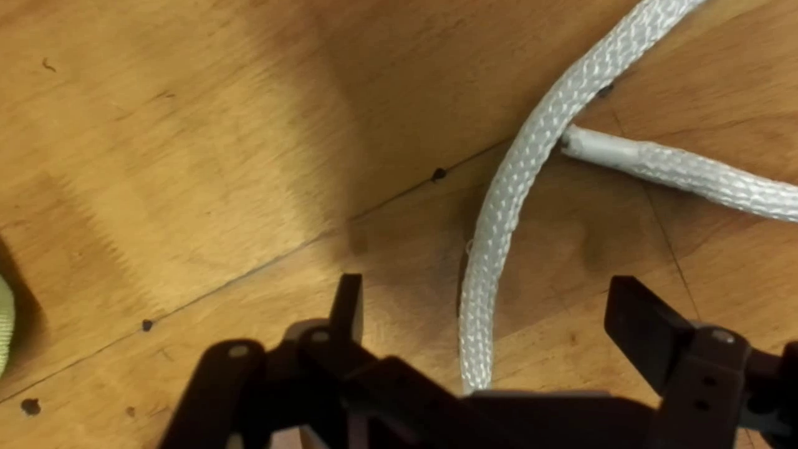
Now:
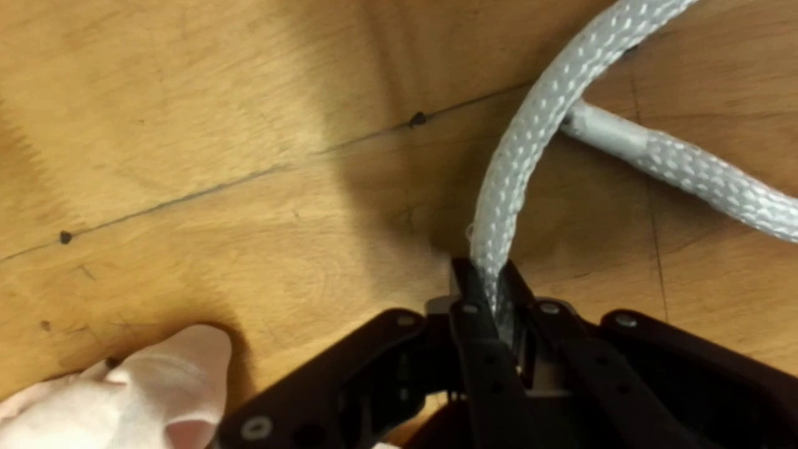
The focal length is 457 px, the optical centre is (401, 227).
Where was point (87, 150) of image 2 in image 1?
[163, 245]
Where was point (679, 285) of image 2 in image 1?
[701, 284]
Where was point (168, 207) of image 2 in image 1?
[233, 284]
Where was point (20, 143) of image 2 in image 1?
[108, 247]
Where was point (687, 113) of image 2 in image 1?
[668, 132]
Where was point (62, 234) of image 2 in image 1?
[144, 323]
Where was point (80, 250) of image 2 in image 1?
[160, 335]
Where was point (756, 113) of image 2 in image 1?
[727, 122]
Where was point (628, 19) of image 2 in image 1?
[596, 66]
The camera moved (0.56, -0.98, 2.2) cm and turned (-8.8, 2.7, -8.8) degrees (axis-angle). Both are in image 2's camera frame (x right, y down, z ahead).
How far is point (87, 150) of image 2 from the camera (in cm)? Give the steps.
In image 1: (163, 245)
Lens distortion: small
With the camera's turn undone = (163, 245) rotated by (8.8, -2.7, 8.8) degrees = (137, 134)
Shift in x = 137 - 87 = 50 px
Pixels from centre = 137 - 401 = -264 px
Depth = (focal length * move right - pixels from centre * move ahead) / shift = (457 * 0.56 - (-264) * 2.2) / 50 = (255.92 - (-580.8)) / 50 = 836.72 / 50 = 16.7 cm
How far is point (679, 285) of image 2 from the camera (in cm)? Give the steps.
In image 1: (701, 284)
Lens distortion: small
With the camera's turn undone = (701, 284) rotated by (8.8, -2.7, 8.8) degrees = (661, 255)
Shift in y = 255 - 285 = -30 px
Pixels from centre = 255 - 227 = 28 px
Depth = (focal length * move down - pixels from centre * move ahead) / shift = (457 * (-0.98) - 28 * 2.2) / (-30) = (-447.86 - 61.6) / (-30) = -509.46 / (-30) = 17.0 cm
